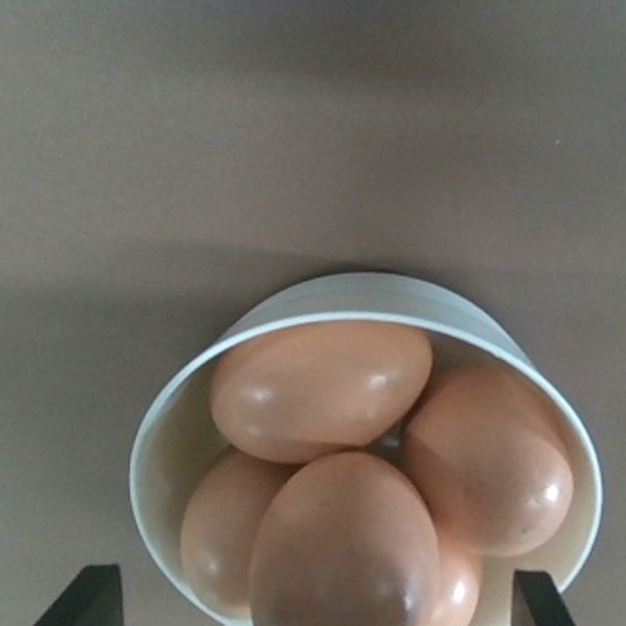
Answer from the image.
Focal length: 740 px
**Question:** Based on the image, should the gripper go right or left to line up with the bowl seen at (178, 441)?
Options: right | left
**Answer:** left

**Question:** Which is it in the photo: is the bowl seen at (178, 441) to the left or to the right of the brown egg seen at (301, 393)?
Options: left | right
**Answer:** left

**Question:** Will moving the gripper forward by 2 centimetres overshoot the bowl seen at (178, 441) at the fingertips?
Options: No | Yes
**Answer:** No

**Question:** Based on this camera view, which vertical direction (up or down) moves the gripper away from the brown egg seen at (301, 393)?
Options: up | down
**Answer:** down

